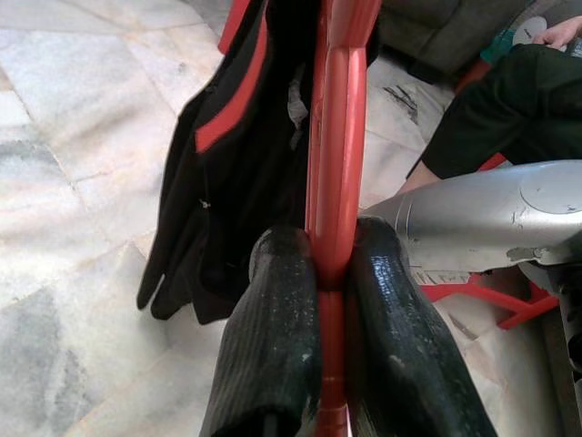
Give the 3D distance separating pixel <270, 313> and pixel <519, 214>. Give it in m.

0.283 meters

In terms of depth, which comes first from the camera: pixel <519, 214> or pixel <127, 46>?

pixel <519, 214>

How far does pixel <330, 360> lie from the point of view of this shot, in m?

0.074 meters

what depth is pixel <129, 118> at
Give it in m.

0.983 meters

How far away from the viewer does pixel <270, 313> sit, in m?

0.061 meters

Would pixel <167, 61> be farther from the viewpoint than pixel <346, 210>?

yes

